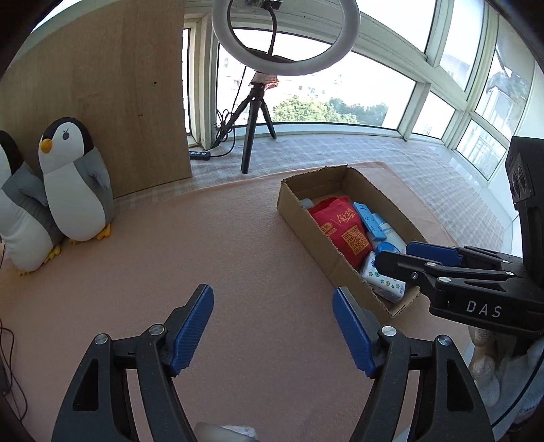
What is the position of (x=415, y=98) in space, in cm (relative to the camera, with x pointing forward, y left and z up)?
(63.3, -64.1, 60.3)

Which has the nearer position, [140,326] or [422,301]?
[140,326]

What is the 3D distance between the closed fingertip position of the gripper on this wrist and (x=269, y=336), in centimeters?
14.0

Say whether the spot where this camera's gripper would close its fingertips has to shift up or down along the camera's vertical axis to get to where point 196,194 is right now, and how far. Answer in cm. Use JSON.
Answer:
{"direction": "up", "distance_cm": 10.4}

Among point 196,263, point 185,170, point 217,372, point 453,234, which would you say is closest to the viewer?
point 217,372

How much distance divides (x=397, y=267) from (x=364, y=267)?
158mm

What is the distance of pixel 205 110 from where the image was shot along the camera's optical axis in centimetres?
39.2

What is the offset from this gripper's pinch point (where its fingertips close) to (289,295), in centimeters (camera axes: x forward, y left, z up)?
(14.1, -2.2, -5.1)

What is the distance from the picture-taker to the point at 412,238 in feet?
1.007

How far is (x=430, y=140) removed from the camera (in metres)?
0.943

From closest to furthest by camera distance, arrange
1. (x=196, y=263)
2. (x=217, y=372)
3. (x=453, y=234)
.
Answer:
(x=217, y=372) < (x=196, y=263) < (x=453, y=234)

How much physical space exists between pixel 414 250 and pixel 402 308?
0.089 metres

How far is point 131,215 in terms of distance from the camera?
1.040ft

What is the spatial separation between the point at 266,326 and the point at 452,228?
0.562 metres

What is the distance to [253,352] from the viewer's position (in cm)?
21.9

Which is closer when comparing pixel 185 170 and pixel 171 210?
pixel 171 210

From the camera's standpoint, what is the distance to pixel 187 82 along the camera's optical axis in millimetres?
359

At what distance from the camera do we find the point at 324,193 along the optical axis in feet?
1.319

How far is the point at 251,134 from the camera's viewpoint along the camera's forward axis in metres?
0.400

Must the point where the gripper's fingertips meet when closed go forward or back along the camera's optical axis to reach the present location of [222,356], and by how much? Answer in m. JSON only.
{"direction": "forward", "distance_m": 0.080}

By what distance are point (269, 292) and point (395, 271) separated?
177mm

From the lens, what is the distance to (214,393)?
18.0 centimetres

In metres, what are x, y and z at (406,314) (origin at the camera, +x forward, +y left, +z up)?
(0.268, -0.214, -0.132)

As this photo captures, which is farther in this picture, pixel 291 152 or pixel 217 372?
pixel 291 152

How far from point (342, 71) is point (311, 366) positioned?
2.483 ft

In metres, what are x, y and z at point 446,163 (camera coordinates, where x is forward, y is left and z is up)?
(0.773, -0.906, 0.357)

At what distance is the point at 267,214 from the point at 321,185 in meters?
0.122
